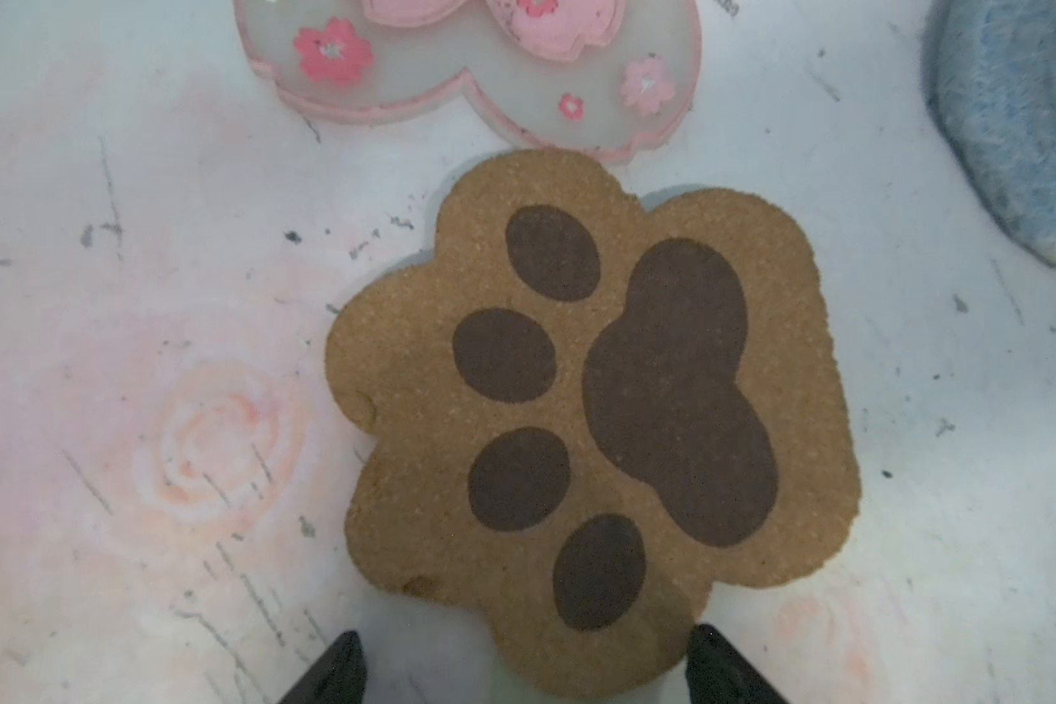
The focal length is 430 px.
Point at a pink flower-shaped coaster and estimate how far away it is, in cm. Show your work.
Position in the image: (573, 73)
Endpoints: (274, 80), (696, 80)
Apparent size = 696 - 274 = 422 px
True size: about 11.4 cm
Depth = focal length * true size / apparent size = 430 * 11.4 / 422 = 11.6 cm
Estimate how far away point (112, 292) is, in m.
0.105
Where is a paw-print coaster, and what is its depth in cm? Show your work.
Position in the image: (591, 380)
Endpoints: (370, 458), (837, 373)
Apparent size = sqrt((837 - 370)^2 + (458 - 373)^2) = 475 px
True size: about 11.7 cm
Depth = focal length * true size / apparent size = 430 * 11.7 / 475 = 10.6 cm
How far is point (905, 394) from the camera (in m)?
0.112
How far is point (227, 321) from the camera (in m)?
0.106
